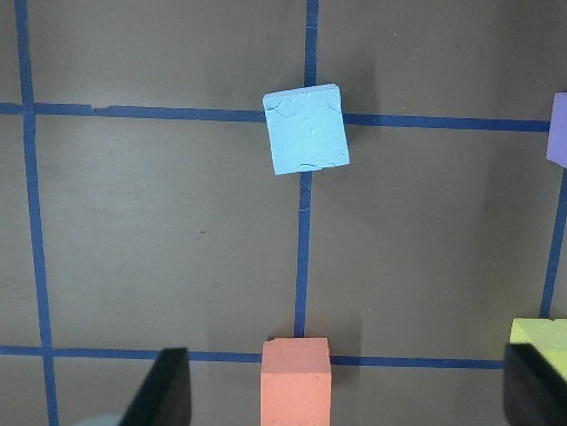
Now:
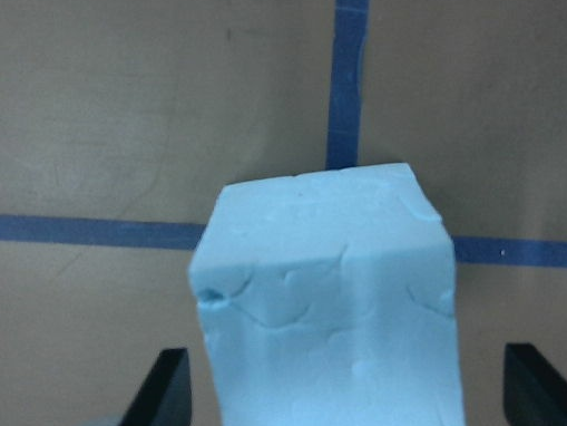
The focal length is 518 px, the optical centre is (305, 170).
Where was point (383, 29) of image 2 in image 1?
[323, 34]
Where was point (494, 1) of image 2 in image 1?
[361, 24]
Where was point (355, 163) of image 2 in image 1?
[315, 84]
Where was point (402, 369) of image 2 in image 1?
[327, 131]
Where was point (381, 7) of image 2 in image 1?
[322, 26]
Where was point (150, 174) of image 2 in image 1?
[237, 90]
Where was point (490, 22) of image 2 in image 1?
[360, 31]
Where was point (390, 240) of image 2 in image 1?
[321, 90]
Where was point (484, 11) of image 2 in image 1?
[358, 27]
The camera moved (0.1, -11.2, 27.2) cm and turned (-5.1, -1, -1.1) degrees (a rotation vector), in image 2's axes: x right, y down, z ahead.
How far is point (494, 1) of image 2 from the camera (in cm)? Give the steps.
Same point in image 1: (361, 24)
Lens distortion: small
Without the rotation = (361, 24) rotated by (5.1, 1, 1.1) degrees = (375, -26)
Parallax in x = 375 - 494 = -119 px
Pixels from centre = 375 - 305 = 70 px
Depth = (focal length × move right - pixels from centre × move ahead) / parallax = (518 × 0.1 - 70 × 27.2) / (-119) = (51.8 - 1904) / (-119) = -1852.2 / (-119) = 15.6 cm
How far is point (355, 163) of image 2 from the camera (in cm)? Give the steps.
Same point in image 1: (315, 84)
Lens distortion: small
Without the rotation = (315, 84) rotated by (5.1, 1, 1.1) degrees = (326, 36)
Parallax in y = 36 - 163 = -127 px
Pixels from centre = 36 - 170 = -134 px
Depth = (focal length × move down - pixels from centre × move ahead) / parallax = (518 × (-11.2) - (-134) × 27.2) / (-127) = (-5801.6 - (-3644.8)) / (-127) = -2156.8 / (-127) = 17.0 cm
